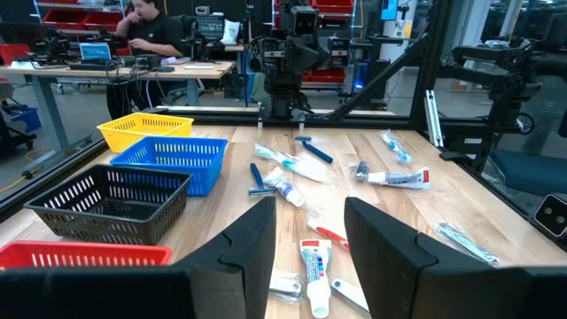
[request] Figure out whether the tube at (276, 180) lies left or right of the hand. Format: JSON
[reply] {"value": "left"}
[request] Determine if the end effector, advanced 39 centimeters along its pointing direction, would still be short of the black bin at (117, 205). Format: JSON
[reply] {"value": false}
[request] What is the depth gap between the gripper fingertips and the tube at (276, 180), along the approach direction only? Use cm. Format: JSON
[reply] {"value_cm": 34.0}
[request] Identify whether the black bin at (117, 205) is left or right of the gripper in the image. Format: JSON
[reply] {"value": "left"}
